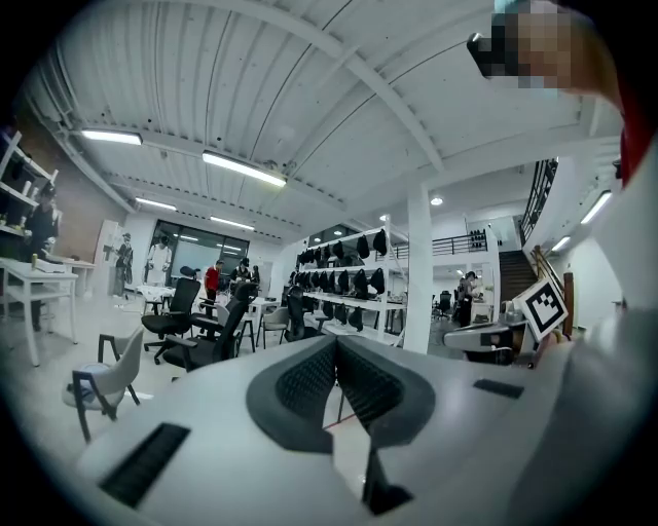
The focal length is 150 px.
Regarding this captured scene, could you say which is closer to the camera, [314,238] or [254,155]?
[254,155]

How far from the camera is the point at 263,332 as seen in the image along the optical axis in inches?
86.32

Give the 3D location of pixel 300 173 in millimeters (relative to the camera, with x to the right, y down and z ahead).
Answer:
(-501, -1422, 2298)

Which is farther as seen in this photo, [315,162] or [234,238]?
[234,238]

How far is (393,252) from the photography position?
158.9cm

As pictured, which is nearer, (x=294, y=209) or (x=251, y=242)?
(x=294, y=209)

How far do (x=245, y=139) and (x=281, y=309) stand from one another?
249.0 centimetres

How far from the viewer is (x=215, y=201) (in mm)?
3189

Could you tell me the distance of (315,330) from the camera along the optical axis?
7.698 ft

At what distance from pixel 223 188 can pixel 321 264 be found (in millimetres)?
2627

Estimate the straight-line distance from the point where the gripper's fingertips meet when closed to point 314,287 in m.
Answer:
2.467

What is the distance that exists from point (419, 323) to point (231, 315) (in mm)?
1893

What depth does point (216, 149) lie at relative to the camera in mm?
1674

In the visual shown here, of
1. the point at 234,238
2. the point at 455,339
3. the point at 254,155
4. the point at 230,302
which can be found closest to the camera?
the point at 455,339

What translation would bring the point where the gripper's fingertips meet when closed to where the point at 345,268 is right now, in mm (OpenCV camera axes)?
(177, 51, 1878)

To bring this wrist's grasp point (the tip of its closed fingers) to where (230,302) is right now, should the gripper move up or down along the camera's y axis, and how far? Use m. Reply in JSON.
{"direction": "down", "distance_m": 0.622}

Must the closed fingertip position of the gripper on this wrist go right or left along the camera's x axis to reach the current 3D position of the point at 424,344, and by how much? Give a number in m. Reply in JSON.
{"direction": "right", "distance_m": 1.088}

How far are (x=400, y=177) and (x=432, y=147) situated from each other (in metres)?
0.853

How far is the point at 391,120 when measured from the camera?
1.267 m

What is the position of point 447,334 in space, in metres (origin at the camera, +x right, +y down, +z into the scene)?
(0.194, 0.124, 0.210)

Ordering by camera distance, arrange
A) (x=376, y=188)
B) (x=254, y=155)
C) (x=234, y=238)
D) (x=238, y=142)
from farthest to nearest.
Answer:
1. (x=234, y=238)
2. (x=376, y=188)
3. (x=254, y=155)
4. (x=238, y=142)

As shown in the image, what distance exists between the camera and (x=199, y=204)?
301.1 centimetres

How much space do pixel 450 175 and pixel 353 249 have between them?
1777 mm

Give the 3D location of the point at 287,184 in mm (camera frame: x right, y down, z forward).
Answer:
(-730, -1261, 2362)

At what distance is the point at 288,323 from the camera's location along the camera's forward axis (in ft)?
7.606

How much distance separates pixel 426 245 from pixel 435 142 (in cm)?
125.7

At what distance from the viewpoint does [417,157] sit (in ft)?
5.555
